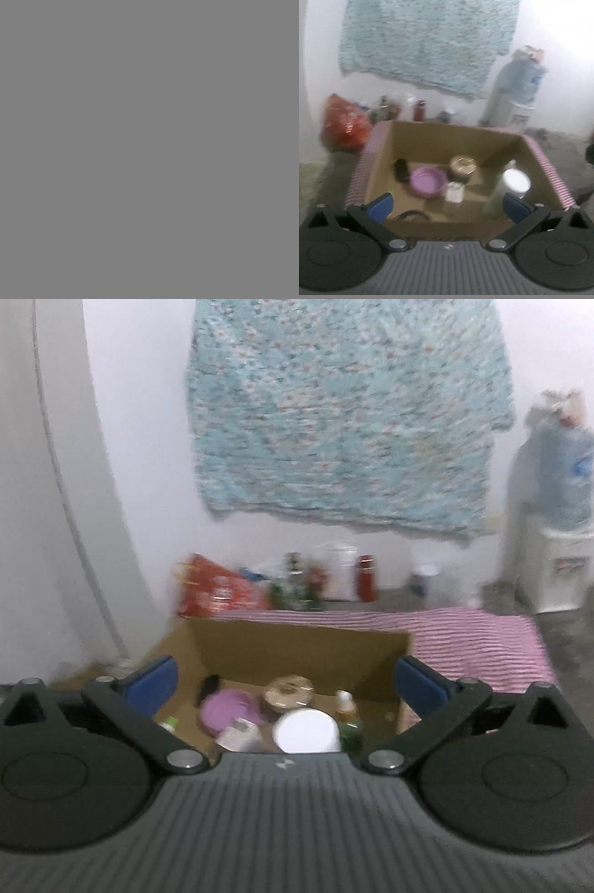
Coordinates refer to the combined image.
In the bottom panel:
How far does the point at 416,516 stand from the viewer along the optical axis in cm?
138.3

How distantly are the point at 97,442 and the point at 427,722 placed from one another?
1196 mm

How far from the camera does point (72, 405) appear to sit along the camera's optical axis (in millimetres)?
820

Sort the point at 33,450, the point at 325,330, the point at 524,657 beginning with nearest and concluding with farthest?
the point at 524,657
the point at 33,450
the point at 325,330

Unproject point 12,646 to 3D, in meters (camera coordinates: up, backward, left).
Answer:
(-0.204, -0.867, 1.012)

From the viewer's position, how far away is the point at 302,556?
5.274 feet

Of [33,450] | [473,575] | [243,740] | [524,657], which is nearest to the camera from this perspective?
[243,740]

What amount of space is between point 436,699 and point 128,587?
127.9cm

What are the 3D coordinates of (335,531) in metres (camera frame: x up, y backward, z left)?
(0.294, -1.517, -0.179)

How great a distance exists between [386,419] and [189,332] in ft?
3.334

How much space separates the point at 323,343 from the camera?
1082mm

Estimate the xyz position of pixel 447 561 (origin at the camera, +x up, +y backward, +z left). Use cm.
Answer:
(15.3, -147.0, -71.6)

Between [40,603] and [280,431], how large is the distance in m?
1.207

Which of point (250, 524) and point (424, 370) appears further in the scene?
point (250, 524)

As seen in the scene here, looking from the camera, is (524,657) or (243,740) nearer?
(243,740)

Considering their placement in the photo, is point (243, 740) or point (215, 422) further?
point (215, 422)

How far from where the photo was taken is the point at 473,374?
1010 millimetres

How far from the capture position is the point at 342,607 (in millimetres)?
1559

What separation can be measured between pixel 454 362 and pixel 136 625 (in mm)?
1714

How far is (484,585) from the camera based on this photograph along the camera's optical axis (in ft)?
4.730

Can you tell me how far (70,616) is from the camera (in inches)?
44.28

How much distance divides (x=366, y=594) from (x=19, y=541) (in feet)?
4.849

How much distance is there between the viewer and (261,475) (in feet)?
4.728
